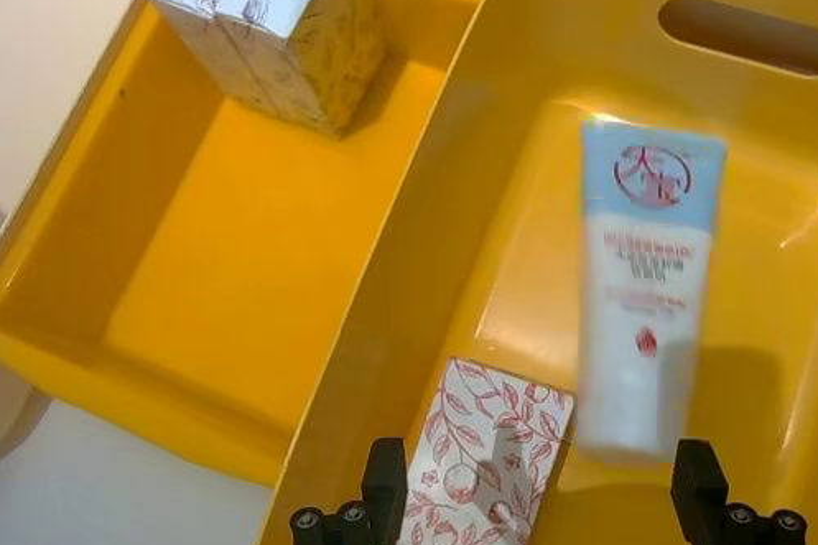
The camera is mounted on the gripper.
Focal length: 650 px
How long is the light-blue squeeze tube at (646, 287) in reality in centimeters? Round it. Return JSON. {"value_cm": 14}
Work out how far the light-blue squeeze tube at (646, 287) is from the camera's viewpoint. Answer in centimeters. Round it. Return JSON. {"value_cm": 27}
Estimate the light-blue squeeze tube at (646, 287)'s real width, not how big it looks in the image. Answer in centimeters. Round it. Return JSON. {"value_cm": 5}
